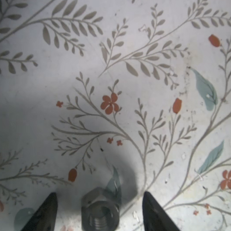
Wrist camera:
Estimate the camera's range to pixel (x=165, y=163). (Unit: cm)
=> 11.0 cm
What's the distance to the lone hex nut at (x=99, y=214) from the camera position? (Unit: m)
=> 0.097 m
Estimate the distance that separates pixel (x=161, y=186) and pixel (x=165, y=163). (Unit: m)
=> 0.016 m
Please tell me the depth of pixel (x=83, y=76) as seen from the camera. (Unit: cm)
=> 9.4 cm
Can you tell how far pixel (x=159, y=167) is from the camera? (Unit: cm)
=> 10.9 cm
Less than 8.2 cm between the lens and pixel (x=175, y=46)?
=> no
